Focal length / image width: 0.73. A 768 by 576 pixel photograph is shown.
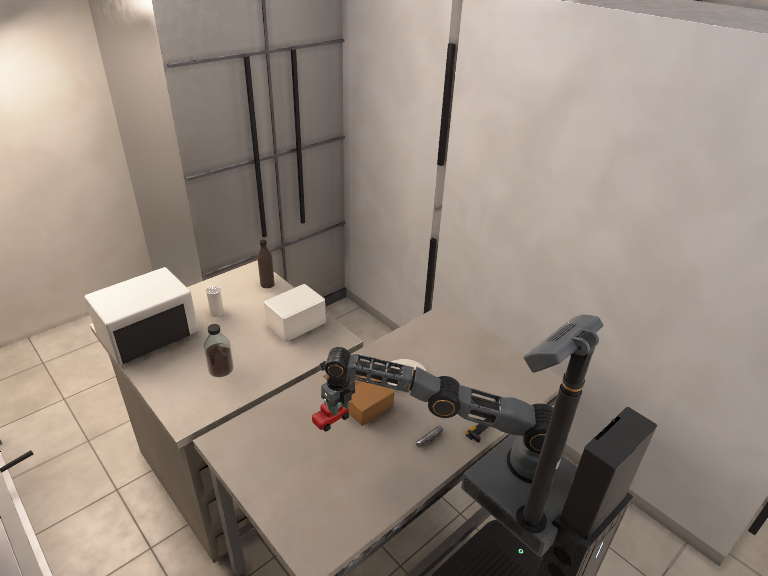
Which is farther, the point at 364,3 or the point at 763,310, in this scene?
the point at 364,3

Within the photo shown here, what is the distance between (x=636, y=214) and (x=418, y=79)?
1.288 meters

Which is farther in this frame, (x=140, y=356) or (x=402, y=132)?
(x=402, y=132)

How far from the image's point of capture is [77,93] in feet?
10.723

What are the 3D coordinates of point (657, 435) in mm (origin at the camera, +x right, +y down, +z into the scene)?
(1241, 669, 2568)

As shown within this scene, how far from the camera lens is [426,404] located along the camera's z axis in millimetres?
2186

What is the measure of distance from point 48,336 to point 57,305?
0.210 metres

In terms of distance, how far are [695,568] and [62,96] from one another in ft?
13.341

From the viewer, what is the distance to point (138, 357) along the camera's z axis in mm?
2320

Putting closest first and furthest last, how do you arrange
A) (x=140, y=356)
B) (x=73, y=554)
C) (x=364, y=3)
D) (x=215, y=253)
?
(x=140, y=356) → (x=73, y=554) → (x=364, y=3) → (x=215, y=253)

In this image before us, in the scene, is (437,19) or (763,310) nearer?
(763,310)

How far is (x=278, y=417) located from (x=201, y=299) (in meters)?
0.856

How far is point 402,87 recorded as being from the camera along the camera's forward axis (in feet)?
9.780

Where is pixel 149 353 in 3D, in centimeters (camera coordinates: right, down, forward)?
(-97.7, 27.3, 235.9)

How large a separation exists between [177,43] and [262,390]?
64.93 inches

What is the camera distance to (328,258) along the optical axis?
391.8 cm

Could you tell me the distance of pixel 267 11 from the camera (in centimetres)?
282.9

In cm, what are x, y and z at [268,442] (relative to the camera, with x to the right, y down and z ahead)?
(-41.0, 54.9, 201.1)

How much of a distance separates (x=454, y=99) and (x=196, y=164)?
1359mm

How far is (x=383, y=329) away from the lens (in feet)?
12.806

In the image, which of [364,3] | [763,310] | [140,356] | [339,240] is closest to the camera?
[763,310]

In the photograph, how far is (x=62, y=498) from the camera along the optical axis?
108.37 inches

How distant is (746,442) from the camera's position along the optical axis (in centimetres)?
226.0
